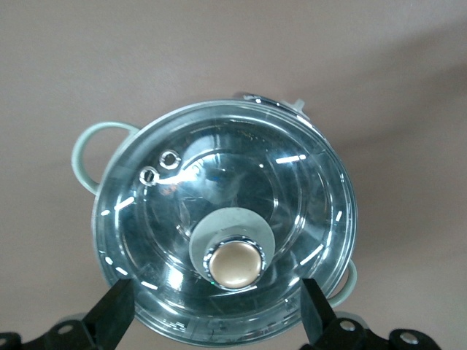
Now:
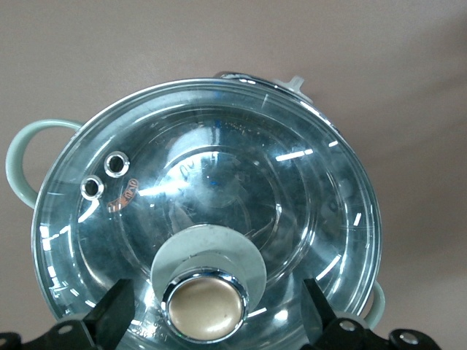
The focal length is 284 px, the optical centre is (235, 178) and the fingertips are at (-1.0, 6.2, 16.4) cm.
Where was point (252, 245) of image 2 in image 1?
[266, 223]
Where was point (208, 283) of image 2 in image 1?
[239, 246]
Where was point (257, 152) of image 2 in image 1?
[262, 156]
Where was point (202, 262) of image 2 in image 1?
[234, 231]
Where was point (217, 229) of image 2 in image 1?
[242, 210]
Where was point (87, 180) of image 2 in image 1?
[146, 170]
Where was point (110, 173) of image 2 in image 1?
[164, 166]
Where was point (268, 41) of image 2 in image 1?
[273, 63]
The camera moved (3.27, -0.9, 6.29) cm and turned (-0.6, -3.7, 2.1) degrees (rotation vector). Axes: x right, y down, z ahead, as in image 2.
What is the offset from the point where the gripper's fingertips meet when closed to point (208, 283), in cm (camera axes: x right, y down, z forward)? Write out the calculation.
Same point in image 1: (239, 246)
Lens distortion: small
Corrected for the turn = (239, 246) rotated by (0.6, 3.7, -2.1) degrees = (260, 243)
Parallax in x = 260 - 208 = 52 px
Pixels from centre = 260 - 235 = 25 px
Depth = (focal length · move right - pixels from centre · move ahead) / parallax = (284 · 3.27 - 25 · 6.29) / 52 = (928.68 - 157.25) / 52 = 771.43 / 52 = 14.8 cm
Right of the camera = (x - centre x) · depth / focal length = (208 - 235) · 14.8 / 284 = -1.4 cm
Down from the camera = (y - centre y) · depth / focal length = (283 - 178) · 14.8 / 284 = 5.5 cm
Offset = (right, down, depth) - fingertips = (-1.4, 5.5, 14.8) - (-1.0, 6.2, 16.4) = (-0.4, -0.7, -1.6) cm
Between the fingers? yes
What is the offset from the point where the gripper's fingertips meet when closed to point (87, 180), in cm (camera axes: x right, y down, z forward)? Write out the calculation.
Same point in image 1: (146, 170)
Lens distortion: small
Corrected for the turn = (146, 170) rotated by (0.6, 3.7, -2.1) degrees = (165, 170)
Parallax in x = 165 - 87 = 78 px
Pixels from centre = 165 - 235 = -70 px
Depth = (focal length · move right - pixels from centre · move ahead) / parallax = (284 · 3.27 - (-70) · 6.29) / 78 = (928.68 - (-440.3)) / 78 = 1368.98 / 78 = 17.6 cm
Right of the camera = (x - centre x) · depth / focal length = (87 - 235) · 17.6 / 284 = -9.2 cm
Down from the camera = (y - centre y) · depth / focal length = (180 - 178) · 17.6 / 284 = 0.1 cm
Offset = (right, down, depth) - fingertips = (-9.2, 0.1, 17.6) - (-1.0, 6.2, 16.4) = (-8.2, -6.1, 1.2) cm
Between the fingers? no
